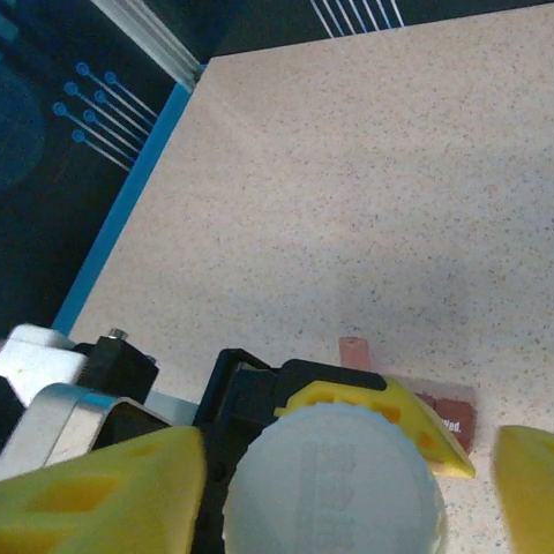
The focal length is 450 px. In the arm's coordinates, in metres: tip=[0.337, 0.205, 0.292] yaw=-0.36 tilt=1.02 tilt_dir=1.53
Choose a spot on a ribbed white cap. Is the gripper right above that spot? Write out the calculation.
Ribbed white cap: at (335, 480)
Spot straight below the gripper: (431, 471)
Gap right in the picture ≈ 0.001 m
Gap up in the picture ≈ -0.006 m
Picture right, in the arm's axes = (cos(yaw), sin(yaw)) = (cos(-0.36), sin(-0.36)) = (0.936, -0.352)
Picture up, in the arm's axes = (-sin(yaw), cos(yaw)) = (0.352, 0.936)
Move = gap right × picture right + gap up × picture up = 0.001 × (0.936, -0.352) + (-0.006) × (0.352, 0.936) = (-0.001, -0.006) m
New position = tip + move = (0.337, 0.205) + (-0.001, -0.006) = (0.336, 0.199) m
Distance to move = √((-0.001)² + (-0.006)²) = 0.006 m
Lined up (within 0.02 m)? 0.006 < 0.02, so yes
